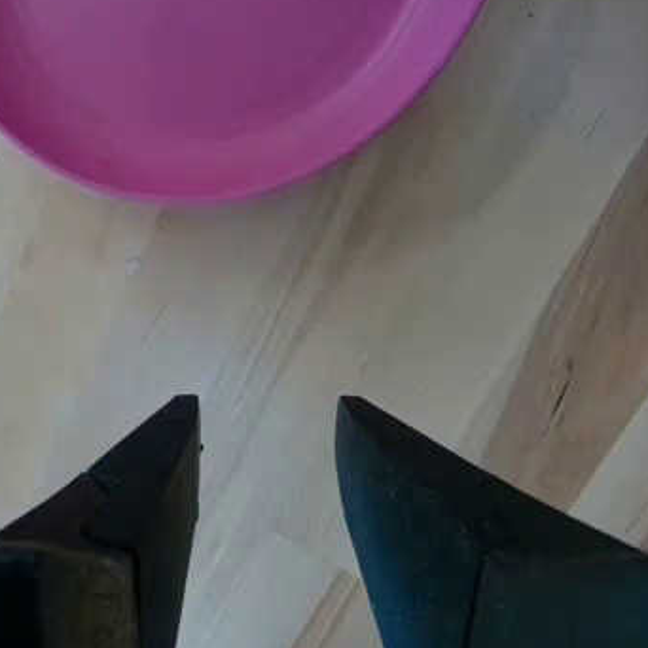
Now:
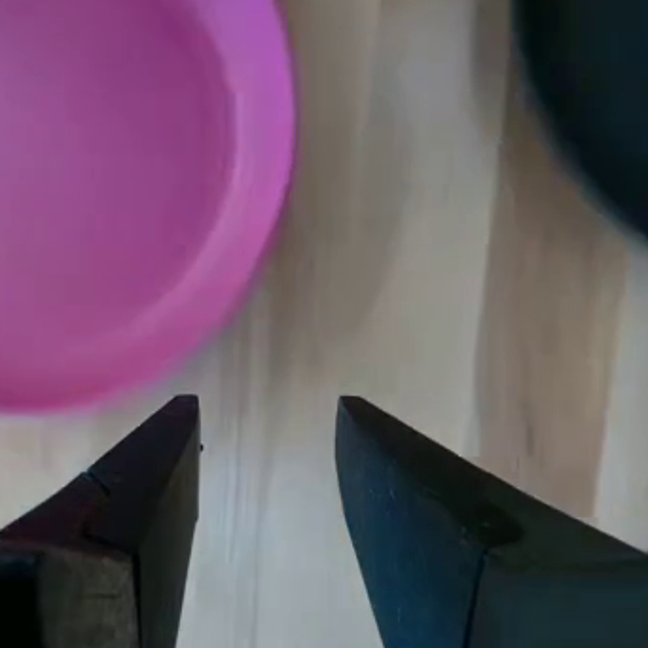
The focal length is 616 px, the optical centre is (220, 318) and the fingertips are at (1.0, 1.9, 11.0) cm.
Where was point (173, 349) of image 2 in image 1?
[264, 179]
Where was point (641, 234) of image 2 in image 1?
out of view
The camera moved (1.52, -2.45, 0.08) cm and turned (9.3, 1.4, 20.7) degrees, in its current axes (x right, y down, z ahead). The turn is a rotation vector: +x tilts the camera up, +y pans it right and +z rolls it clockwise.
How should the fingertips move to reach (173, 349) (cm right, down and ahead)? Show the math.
In image 1: (264, 179)
Lens distortion: small
With the camera's turn undone = (264, 179) rotated by (-9.3, -1.4, -20.7) degrees = (215, 275)
Parallax in y = 275 − 349 = -74 px
Pixels from centre = 275 − 318 = -43 px
Depth = (focal length × move down − pixels from centre × move ahead) / parallax = (616 × (-2.45) − (-43) × 0.08) / (-74) = (-1509.2 − (-3.44)) / (-74) = -1505.76 / (-74) = 20.3 cm
Right of the camera = (x − centre x) × depth / focal length = (173 − 220) × 20.3 / 616 = -1.5 cm
Down from the camera = (y − centre y) × depth / focal length = (349 − 318) × 20.3 / 616 = 1.0 cm
From the fingertips = (right, down, depth) − fingertips = (-1.5, 1.0, 20.3) − (1.0, 1.9, 11.0) = (-2.5, -0.9, 9.3) cm
Is that point where the fingertips would close? no
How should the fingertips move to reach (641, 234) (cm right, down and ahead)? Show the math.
In image 1: out of view, so can't triangulate
Estimated depth ≈ 17.6 cm
Right of the camera ≈ 12.2 cm
Down from the camera ≈ -2.4 cm
From the fingertips = (right, down, depth) − fingertips = (12.2, -2.4, 17.6) − (1.0, 1.9, 11.0) = (11.2, -4.3, 6.6) cm
Is that point where the fingertips would close? no
